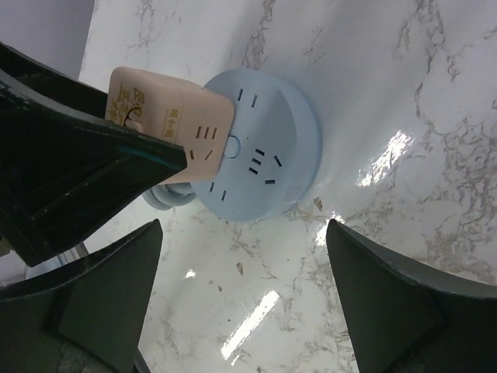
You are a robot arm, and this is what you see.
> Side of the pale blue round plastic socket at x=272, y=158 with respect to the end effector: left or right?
right
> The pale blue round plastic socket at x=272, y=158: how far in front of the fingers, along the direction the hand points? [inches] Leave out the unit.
1.9
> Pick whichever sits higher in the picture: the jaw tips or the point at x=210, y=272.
the jaw tips
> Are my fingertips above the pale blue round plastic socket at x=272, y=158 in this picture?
no
